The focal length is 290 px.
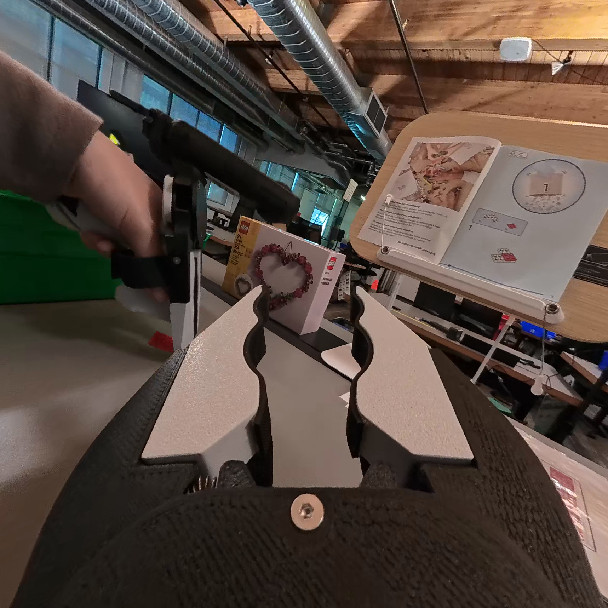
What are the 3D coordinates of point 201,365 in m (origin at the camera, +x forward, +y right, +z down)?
(0.087, -0.031, 0.019)

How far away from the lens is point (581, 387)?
142.1cm

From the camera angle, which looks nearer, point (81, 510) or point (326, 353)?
point (81, 510)

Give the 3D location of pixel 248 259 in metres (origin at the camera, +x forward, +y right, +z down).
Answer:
(0.502, -0.095, -0.075)

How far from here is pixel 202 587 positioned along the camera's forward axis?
0.04 m

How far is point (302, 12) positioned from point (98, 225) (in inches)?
139.20

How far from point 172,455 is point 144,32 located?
6232mm

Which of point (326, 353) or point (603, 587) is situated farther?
point (326, 353)

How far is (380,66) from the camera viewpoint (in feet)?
13.30

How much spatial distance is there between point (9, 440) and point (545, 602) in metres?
0.23

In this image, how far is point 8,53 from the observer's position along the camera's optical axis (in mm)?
4348

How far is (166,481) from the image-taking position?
2.27 inches

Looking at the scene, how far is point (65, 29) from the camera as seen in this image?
15.830 ft

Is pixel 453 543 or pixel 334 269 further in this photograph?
pixel 334 269

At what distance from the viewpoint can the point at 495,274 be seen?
326 millimetres

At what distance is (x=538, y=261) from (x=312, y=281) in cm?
27.8

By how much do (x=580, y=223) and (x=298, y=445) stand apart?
1.229 feet

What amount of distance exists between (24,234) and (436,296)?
2.63 meters

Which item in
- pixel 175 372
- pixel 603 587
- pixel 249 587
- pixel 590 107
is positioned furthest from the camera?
pixel 590 107

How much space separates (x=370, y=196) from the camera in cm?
43.4

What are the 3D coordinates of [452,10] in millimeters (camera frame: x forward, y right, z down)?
(2816, 1426, -2800)

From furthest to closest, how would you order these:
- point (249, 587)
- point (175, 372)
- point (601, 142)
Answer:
point (601, 142) → point (175, 372) → point (249, 587)

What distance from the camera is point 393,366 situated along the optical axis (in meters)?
0.09
